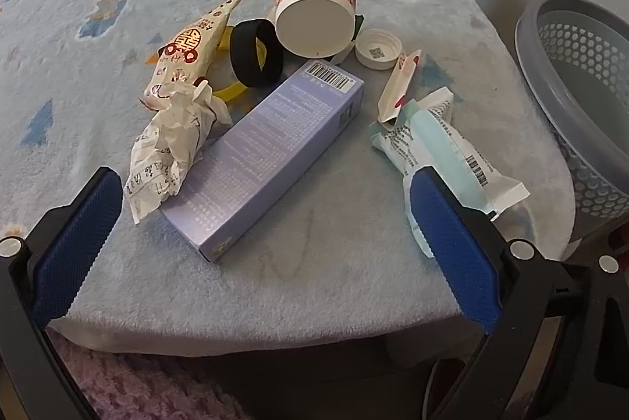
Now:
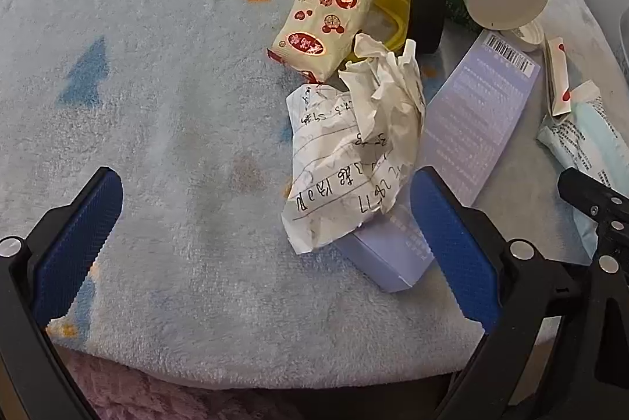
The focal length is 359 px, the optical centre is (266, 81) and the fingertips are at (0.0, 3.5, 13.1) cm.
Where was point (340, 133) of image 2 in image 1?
[153, 146]
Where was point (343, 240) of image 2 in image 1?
[156, 215]
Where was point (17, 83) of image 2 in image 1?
out of view
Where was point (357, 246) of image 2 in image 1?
[168, 221]
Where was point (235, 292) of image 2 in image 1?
[110, 258]
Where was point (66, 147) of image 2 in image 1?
[24, 172]
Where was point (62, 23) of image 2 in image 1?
[25, 90]
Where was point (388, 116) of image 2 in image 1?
[161, 131]
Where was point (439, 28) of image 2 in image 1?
[278, 64]
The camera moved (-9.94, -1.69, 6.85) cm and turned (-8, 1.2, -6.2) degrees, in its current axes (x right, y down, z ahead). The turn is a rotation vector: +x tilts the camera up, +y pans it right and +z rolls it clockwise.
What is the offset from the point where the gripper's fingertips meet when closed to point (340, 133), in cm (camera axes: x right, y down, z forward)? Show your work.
Match in image 1: (153, 146)
Lens distortion: small
Without the rotation = (153, 146) rotated by (8, -1.2, 6.2) degrees = (143, 83)
Shift in x = 143 - 340 = -197 px
Pixels from centre = 143 - 266 = -123 px
Depth = (focal length * move right - pixels from centre * move ahead) / shift = (359 * (-9.94) - (-123) * 6.85) / (-197) = (-3568.46 - (-842.55)) / (-197) = -2725.91 / (-197) = 13.8 cm
Right of the camera = (x - centre x) * depth / focal length = (340 - 266) * 13.8 / 359 = 2.8 cm
Down from the camera = (y - centre y) * depth / focal length = (133 - 81) * 13.8 / 359 = 2.0 cm
Offset = (right, down, depth) - fingertips = (2.8, 2.0, 13.8) - (0.0, 3.5, 13.1) = (2.8, -1.5, 0.7) cm
Between the fingers? maybe
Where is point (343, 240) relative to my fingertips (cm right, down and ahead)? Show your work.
Match in image 1: (156, 215)
Lens distortion: too large to triangulate
Depth by eye ~ 13.0 cm
Right of the camera ~ 3.1 cm
Down from the camera ~ 6.3 cm
Offset = (right, down, depth) - fingertips = (3.1, 6.3, 13.0) - (0.0, 3.5, 13.1) = (3.1, 2.8, -0.1) cm
Between the fingers? no
